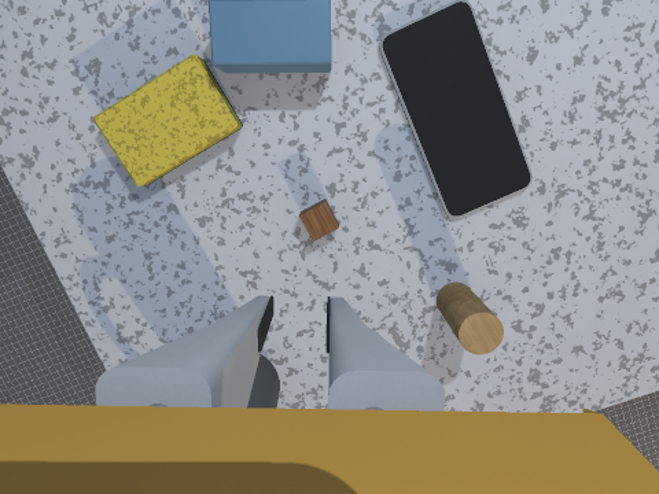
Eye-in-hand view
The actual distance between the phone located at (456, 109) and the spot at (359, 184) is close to 9.9 centimeters.
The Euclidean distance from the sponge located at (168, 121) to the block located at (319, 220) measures 14.1 centimeters.
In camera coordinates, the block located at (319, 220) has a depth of 40.4 centimeters.
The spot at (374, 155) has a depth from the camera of 41.7 centimeters.
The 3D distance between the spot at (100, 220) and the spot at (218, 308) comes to 12.7 centimeters.
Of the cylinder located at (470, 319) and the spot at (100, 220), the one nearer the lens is the cylinder located at (470, 319).
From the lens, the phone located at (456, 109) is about 40.1 centimeters away.
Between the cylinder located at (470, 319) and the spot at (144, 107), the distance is 29.4 centimeters.
